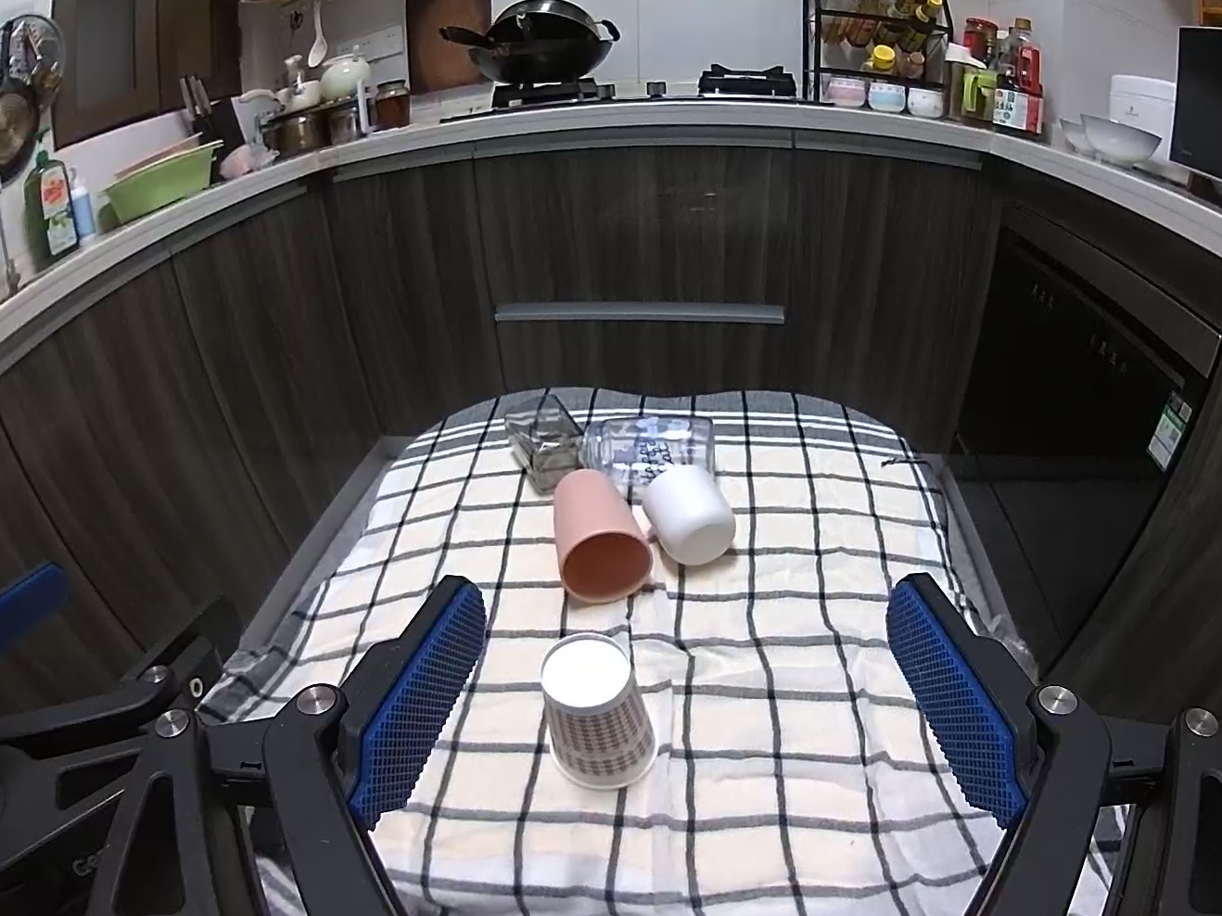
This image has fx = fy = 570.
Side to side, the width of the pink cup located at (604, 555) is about 0.067 metres.
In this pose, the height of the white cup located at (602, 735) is 0.093 metres.
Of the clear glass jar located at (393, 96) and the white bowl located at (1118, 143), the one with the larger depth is the clear glass jar.
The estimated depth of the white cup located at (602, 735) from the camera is 0.284 metres.
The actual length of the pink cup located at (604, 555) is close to 0.112 metres.
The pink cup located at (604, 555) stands 0.071 metres high.
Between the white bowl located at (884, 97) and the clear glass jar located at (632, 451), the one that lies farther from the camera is the white bowl.
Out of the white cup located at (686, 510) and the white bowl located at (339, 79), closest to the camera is the white cup.
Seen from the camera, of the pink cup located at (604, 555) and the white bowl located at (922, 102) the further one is the white bowl.
